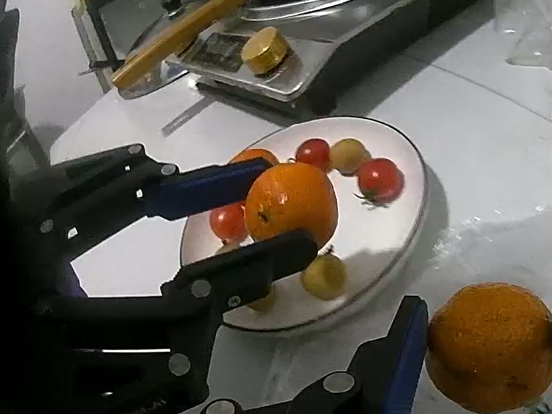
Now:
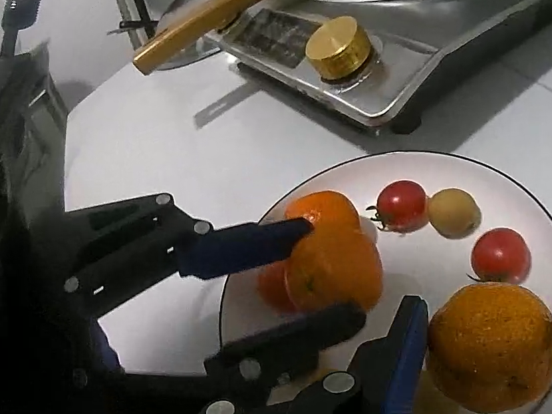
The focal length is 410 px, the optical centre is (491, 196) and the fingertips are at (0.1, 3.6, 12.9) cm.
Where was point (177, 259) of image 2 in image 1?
[145, 201]
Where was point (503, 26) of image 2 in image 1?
[394, 17]
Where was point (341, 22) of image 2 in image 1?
[265, 31]
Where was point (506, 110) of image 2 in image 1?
[403, 88]
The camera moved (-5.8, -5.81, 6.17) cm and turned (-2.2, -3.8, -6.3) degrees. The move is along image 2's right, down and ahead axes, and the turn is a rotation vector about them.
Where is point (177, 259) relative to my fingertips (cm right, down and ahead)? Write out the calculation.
Match in image 1: (145, 201)
Lens distortion: too large to triangulate
Estimated depth ≈ 12.0 cm
Right of the camera ≈ -11.9 cm
Down from the camera ≈ 2.4 cm
Offset = (right, down, depth) - fingertips = (-11.9, 2.4, 12.0) - (0.1, 3.6, 12.9) = (-12.0, -1.2, -0.9) cm
Between the fingers? no
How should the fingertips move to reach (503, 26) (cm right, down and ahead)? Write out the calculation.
Match in image 1: (394, 17)
Lens distortion: too large to triangulate
Estimated depth ≈ 29.2 cm
Right of the camera ≈ 0.9 cm
Down from the camera ≈ -12.9 cm
Offset = (right, down, depth) - fingertips = (0.9, -12.9, 29.2) - (0.1, 3.6, 12.9) = (0.8, -16.5, 16.3) cm
Between the fingers? no
